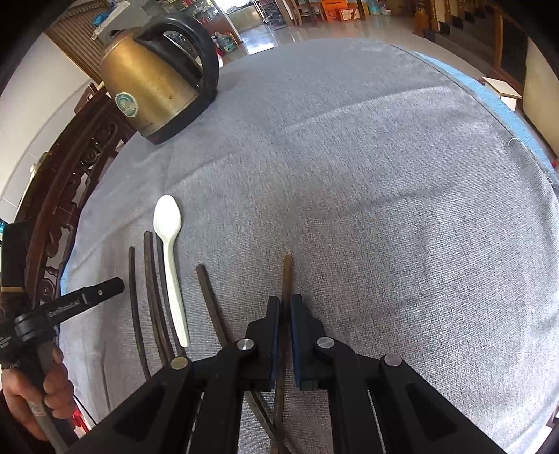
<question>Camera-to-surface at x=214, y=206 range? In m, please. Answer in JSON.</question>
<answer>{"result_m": 0.180}</answer>
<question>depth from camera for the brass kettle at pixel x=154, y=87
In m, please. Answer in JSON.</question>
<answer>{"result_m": 0.197}</answer>
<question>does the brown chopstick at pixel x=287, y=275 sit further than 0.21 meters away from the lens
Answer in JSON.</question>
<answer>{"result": false}</answer>
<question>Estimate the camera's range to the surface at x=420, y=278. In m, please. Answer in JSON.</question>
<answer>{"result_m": 0.106}</answer>
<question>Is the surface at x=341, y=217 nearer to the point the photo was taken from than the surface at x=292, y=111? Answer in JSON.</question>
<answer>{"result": true}</answer>
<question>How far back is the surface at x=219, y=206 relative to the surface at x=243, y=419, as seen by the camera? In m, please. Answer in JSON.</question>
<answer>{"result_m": 0.068}</answer>
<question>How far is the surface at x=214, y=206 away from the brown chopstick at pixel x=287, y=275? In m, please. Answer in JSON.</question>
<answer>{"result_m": 0.095}</answer>
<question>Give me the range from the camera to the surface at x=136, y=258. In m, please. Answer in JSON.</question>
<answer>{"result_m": 0.200}</answer>
